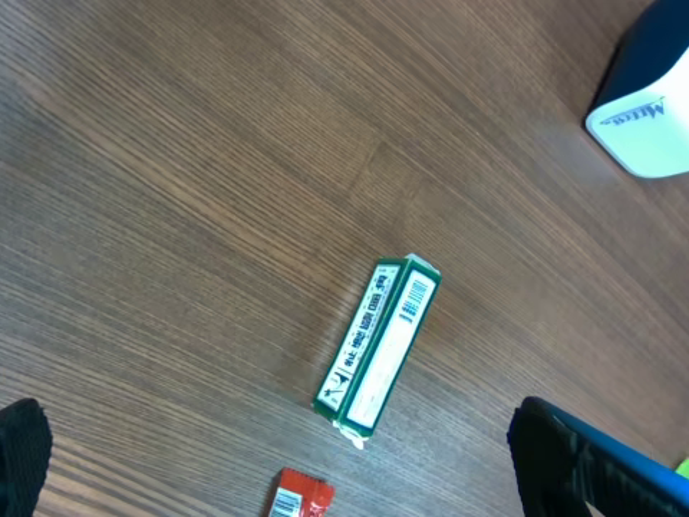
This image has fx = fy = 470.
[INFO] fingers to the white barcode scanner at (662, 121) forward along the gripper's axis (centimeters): 24.7
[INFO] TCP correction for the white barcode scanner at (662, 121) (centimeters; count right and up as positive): (+25.4, +2.0)
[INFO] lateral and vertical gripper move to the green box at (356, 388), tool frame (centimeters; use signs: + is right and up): (+3.8, -9.0)
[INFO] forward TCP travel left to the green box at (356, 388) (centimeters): 11.3
